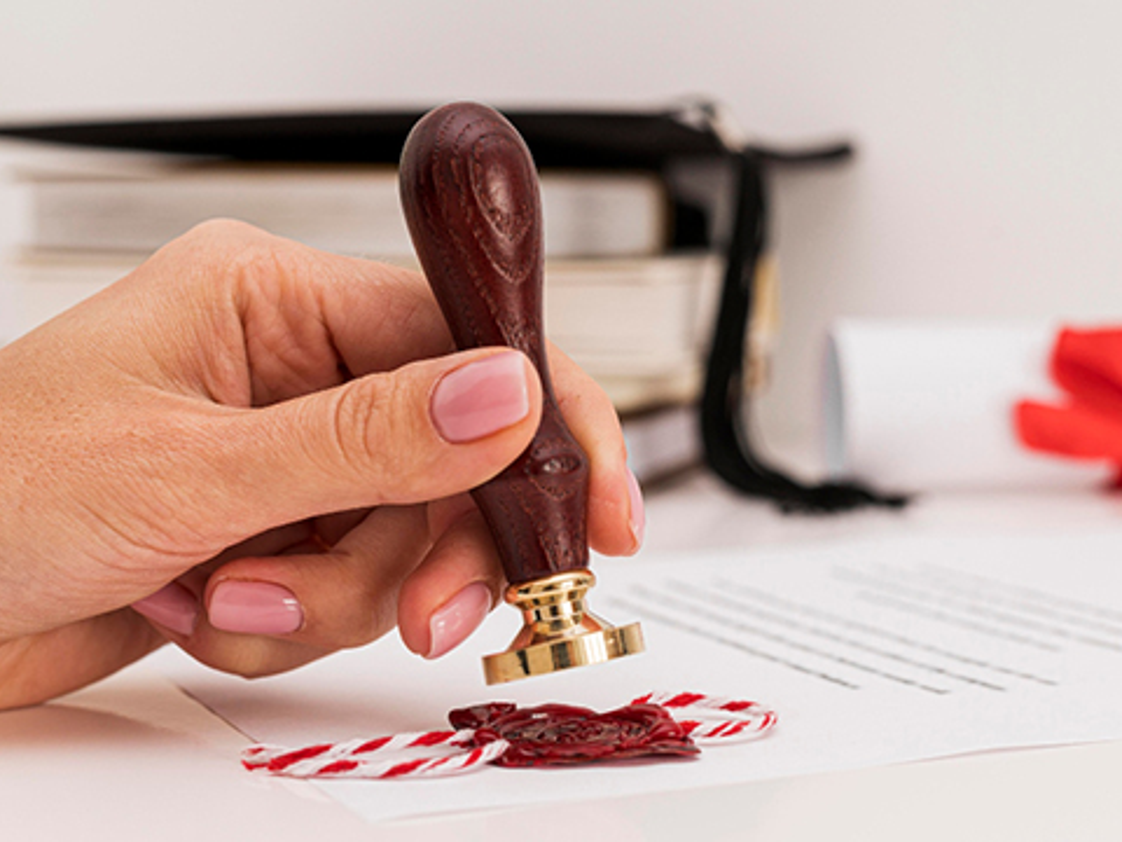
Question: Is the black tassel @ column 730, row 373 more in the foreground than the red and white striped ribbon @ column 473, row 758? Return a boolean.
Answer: false

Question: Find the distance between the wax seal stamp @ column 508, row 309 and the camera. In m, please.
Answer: The wax seal stamp @ column 508, row 309 sits about 0.37 m away.

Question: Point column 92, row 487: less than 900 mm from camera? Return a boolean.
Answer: true

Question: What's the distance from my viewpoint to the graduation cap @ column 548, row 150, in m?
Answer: 0.64 m from the camera.

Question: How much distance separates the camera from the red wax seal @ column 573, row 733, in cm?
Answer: Roughly 37 cm.

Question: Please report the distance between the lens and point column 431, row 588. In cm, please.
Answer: The camera is 37 cm from point column 431, row 588.

